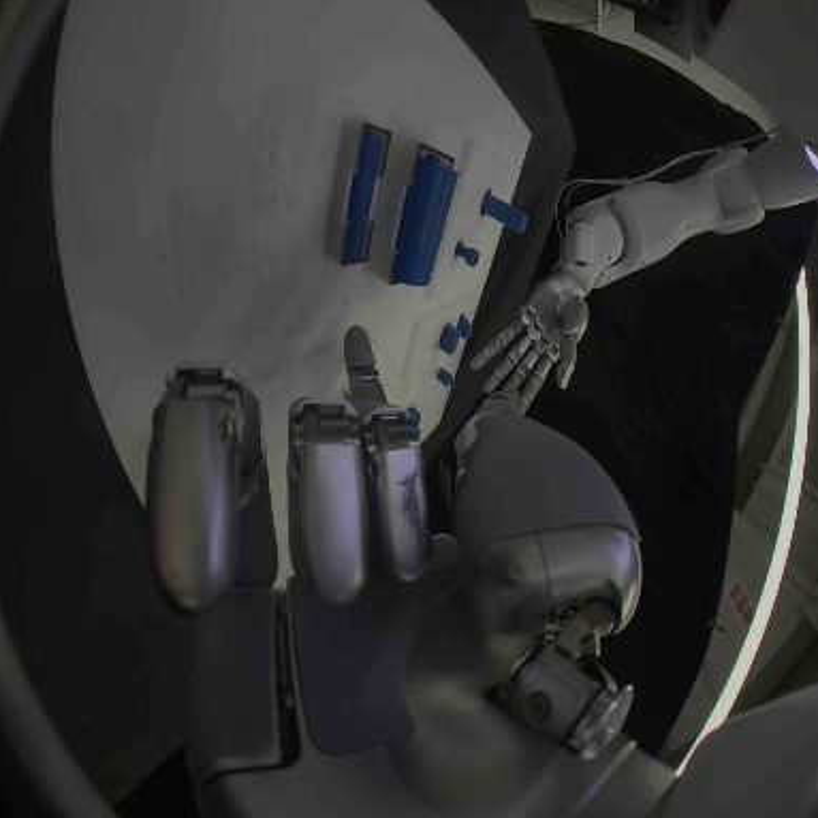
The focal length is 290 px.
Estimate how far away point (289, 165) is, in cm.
10.5
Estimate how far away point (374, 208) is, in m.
0.148
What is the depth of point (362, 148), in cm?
12.2
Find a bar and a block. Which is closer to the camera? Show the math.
Bar: pixel (362, 193), depth ~ 13.2 cm
Block: pixel (426, 214), depth ~ 16.0 cm
Depths: 13.2 < 16.0
Closer: bar
